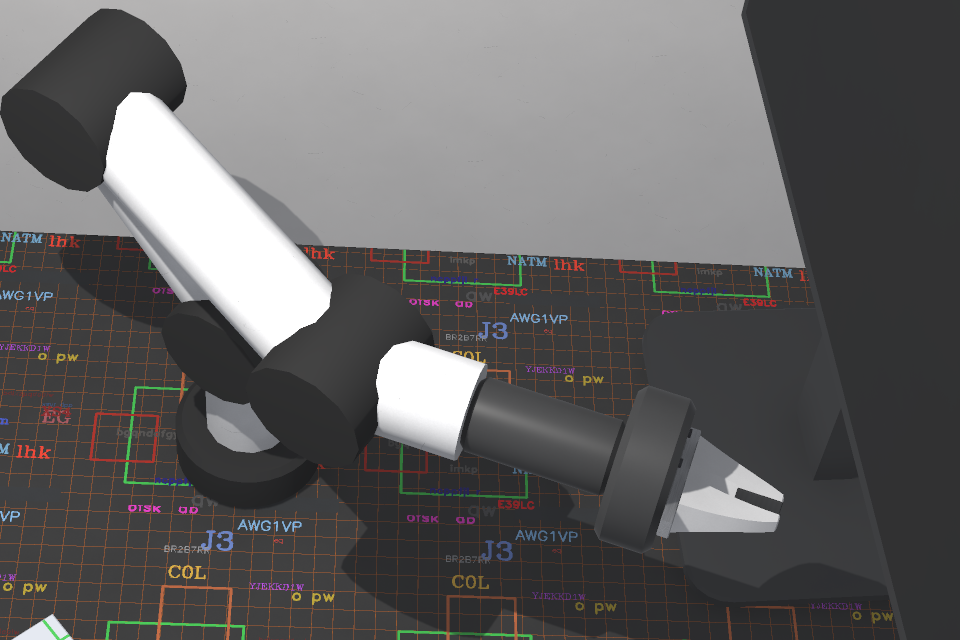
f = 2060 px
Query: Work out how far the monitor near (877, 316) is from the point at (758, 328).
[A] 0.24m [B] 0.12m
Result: [A]
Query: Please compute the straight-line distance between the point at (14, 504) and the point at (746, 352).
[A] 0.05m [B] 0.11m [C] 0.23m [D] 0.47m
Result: [D]
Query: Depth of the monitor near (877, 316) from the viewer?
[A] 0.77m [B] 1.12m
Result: [B]
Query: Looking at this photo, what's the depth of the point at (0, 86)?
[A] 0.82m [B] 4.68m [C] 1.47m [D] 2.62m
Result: [C]
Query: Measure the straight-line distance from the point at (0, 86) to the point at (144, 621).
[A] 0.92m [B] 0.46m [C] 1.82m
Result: [B]
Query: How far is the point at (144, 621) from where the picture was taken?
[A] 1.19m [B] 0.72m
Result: [A]
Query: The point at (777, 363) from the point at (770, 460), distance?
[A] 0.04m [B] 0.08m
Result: [B]
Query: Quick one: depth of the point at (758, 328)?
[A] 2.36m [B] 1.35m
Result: [B]
